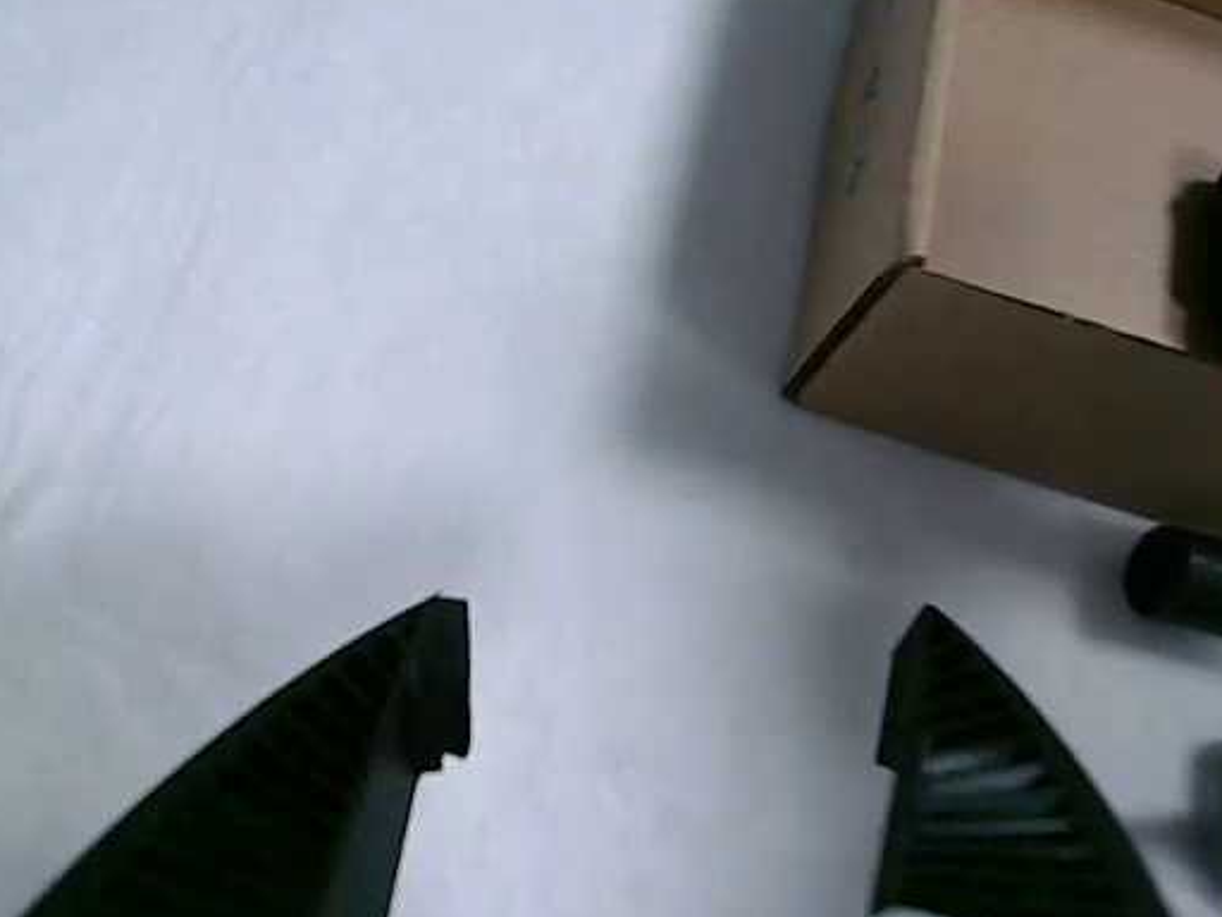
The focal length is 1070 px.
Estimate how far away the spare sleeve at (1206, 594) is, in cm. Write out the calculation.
Physical size ≈ 1.7 cm
Endpoints: (1198, 629), (1219, 541)
Apparent size = √((1219 − 1198)² + (629 − 541)²) = 90 px
Distance from the camera = focal length × physical size ÷ apparent size = 1070 × 1.7 ÷ 90 = 20.2 cm
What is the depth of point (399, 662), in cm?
11.6
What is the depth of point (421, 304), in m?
0.223
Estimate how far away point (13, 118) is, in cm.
22.7
